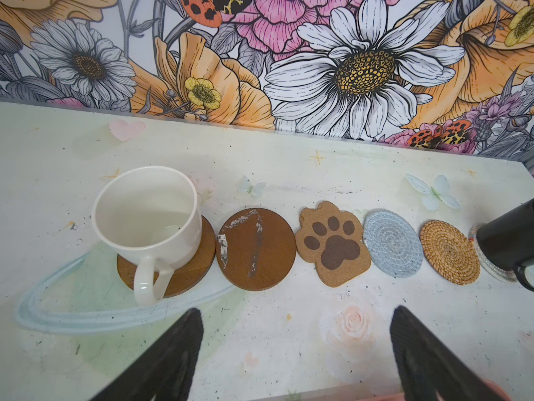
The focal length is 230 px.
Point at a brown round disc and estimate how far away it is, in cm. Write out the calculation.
Location: (256, 238)
Endpoints: (249, 208), (262, 289)
Size in pixels = √((262 − 249)² + (289 − 208)²) = 82 px
Physical size ≈ 10.9 cm
Depth = focal length × physical size / size in pixels = 230 × 10.9 / 82 = 30.6 cm
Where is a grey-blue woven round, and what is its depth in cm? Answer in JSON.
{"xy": [391, 240], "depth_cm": 36.6}
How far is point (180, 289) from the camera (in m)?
0.267
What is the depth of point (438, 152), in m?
0.565
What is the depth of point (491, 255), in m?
0.386
